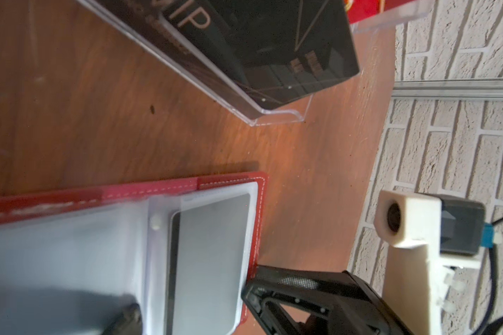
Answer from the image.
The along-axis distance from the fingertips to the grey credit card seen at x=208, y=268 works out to 3.2 centimetres.
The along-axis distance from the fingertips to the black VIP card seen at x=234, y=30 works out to 2.5 centimetres.
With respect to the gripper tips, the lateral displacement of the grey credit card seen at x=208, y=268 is 1.4 centimetres to the left.
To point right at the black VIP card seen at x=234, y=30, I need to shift 0.1 centimetres to the right and 9.3 centimetres up.
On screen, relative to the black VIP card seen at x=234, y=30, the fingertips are lower.
